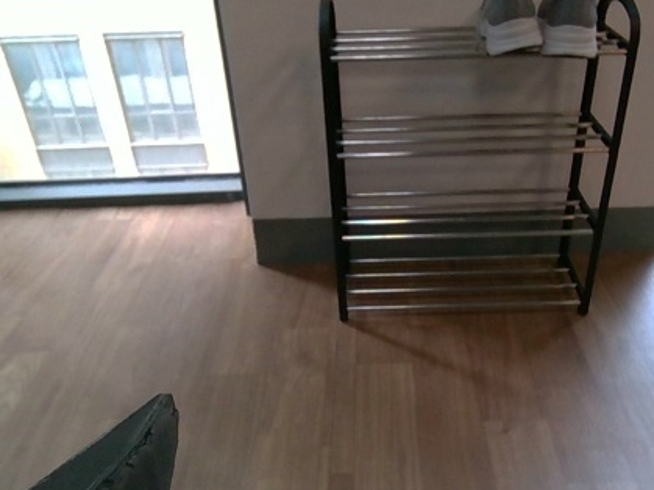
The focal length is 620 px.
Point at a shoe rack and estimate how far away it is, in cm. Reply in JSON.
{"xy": [543, 247], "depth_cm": 134.4}
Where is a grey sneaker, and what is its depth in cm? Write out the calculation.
Position in the image: (508, 27)
Opposite edges: (479, 13), (532, 1)
Size in the image = √((532 - 479)² + (13 - 1)²) = 54 px
True size ≈ 8.2 cm
Depth = focal length × true size / size in the image = 620 × 8.2 / 54 = 94.1 cm
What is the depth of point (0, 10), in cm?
145.5
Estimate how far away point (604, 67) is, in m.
1.159
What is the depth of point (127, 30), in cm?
149.3
